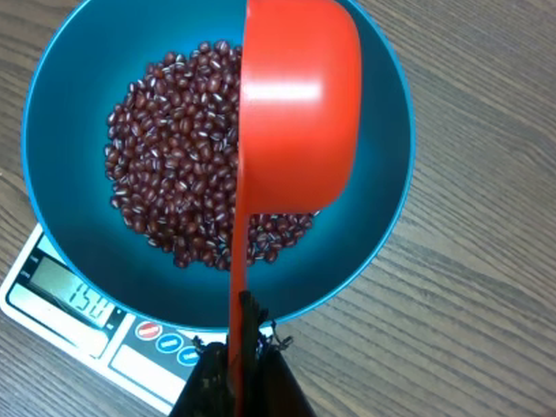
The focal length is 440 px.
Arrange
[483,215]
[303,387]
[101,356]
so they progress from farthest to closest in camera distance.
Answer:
[483,215], [303,387], [101,356]

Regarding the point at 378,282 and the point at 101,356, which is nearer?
the point at 101,356

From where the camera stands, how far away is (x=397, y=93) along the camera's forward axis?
7.73 inches

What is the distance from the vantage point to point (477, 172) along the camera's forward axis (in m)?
0.30

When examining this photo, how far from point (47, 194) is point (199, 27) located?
4.65 inches

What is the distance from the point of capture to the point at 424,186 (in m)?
0.30

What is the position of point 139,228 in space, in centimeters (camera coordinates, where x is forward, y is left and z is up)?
(22.8, 7.2, -1.0)

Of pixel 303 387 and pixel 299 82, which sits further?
pixel 303 387

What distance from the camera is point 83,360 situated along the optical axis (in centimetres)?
25.4

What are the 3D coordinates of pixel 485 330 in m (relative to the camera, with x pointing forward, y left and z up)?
(0.291, -0.133, -0.078)

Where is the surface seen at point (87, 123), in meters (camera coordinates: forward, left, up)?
(0.218, 0.096, 0.043)

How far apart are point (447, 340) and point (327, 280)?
0.14m

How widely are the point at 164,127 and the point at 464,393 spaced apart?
245 mm

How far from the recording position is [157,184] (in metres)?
0.23

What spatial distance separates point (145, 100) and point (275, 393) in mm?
197

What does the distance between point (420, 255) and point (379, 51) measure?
146 millimetres

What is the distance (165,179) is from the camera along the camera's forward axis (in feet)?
0.74

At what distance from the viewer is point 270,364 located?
8.1 centimetres

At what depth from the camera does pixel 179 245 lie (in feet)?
0.76

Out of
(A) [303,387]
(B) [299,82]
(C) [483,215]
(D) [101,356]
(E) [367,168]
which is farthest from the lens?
(C) [483,215]

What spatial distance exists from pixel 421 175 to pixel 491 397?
0.485 feet

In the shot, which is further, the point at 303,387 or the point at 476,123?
the point at 476,123

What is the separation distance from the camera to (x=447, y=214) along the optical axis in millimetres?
297
